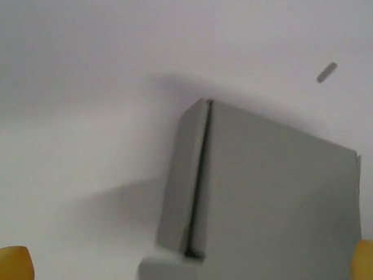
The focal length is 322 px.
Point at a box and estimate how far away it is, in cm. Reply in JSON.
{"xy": [272, 216], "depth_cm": 20.0}
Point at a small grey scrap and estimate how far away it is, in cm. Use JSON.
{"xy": [326, 72], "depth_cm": 34.4}
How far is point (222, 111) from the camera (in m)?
0.203
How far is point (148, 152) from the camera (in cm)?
23.9
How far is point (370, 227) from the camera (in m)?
0.332
